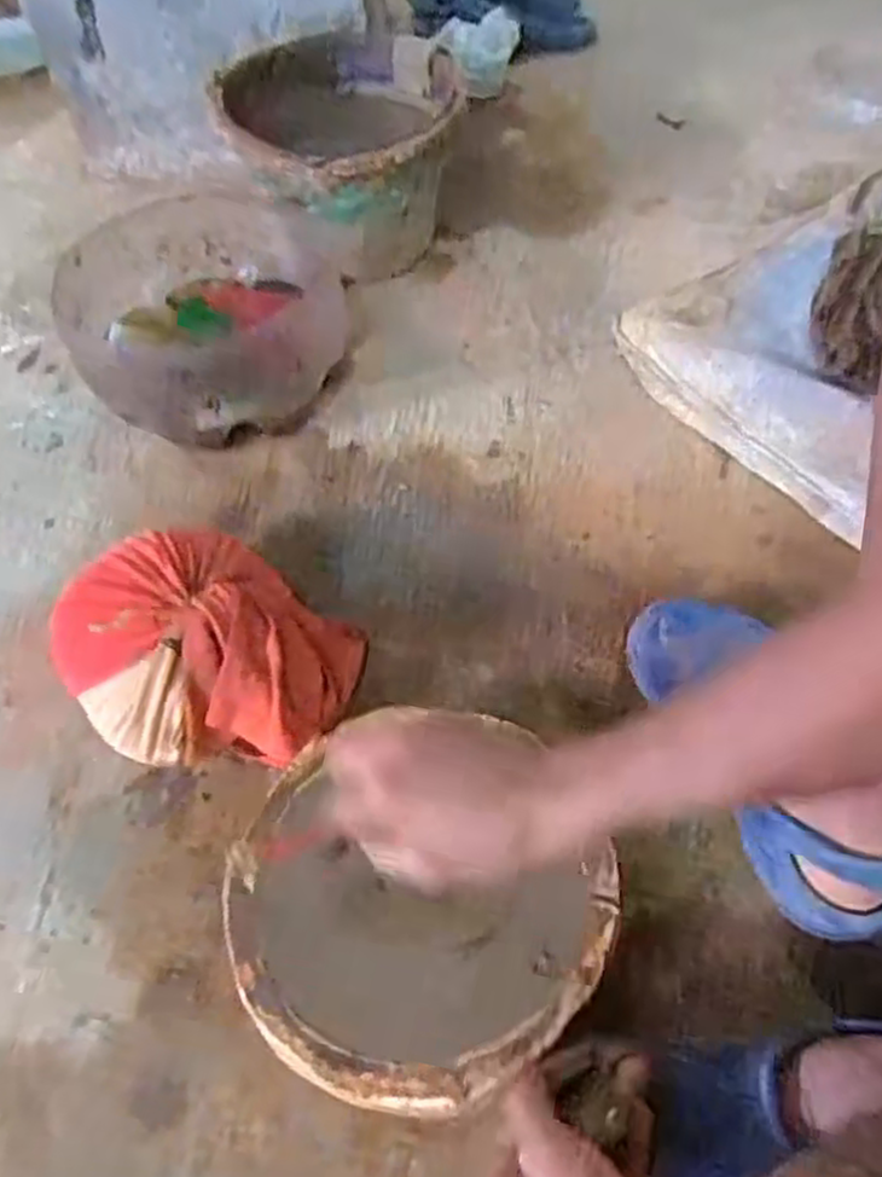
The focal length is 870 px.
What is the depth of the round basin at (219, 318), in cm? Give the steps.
Endpoints: (53, 318), (351, 318)
Real size ≈ 28.2 cm
Size in the image = 351 - 53 = 298 px
Depth = focal length × real size / size in the image = 870 × 28.2 / 298 = 82.3 cm
